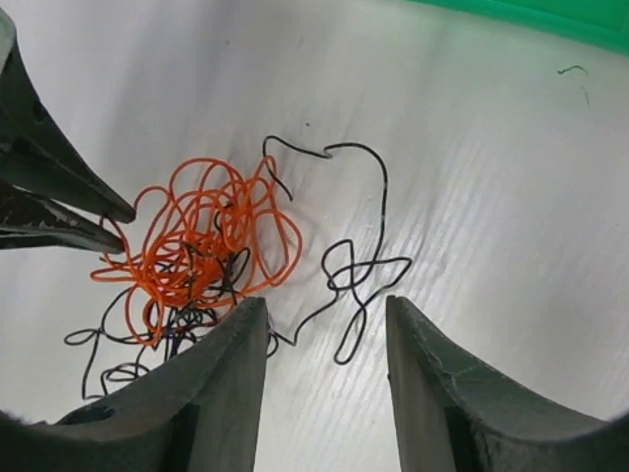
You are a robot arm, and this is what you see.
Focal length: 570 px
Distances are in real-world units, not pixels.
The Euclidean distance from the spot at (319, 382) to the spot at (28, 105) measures 17 cm.
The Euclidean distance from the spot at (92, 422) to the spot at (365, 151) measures 21 cm.
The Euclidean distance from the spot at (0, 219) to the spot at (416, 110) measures 17 cm.
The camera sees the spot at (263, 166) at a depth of 28 cm.
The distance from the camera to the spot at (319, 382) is 27 cm.
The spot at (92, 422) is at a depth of 7 cm.
